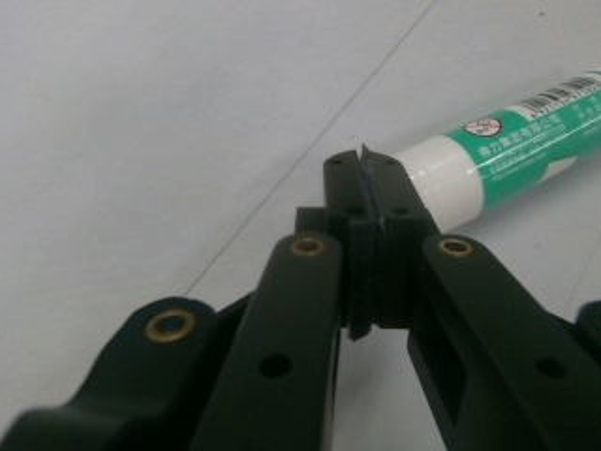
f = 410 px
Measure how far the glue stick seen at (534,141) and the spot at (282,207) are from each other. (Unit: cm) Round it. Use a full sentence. The segment joining the glue stick seen at (534,141) and the spot at (282,207) has a length of 8 cm.
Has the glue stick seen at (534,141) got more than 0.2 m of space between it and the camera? no
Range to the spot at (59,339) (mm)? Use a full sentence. The range from the camera to the spot at (59,339) is 113 mm.
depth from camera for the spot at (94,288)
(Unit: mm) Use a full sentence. Along the camera's viewing axis, the spot at (94,288) is 117 mm out.
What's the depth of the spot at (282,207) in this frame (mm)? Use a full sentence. The spot at (282,207) is at a depth of 125 mm.
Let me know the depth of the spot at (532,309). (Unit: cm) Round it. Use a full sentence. The estimated depth of the spot at (532,309) from the camera is 6 cm.
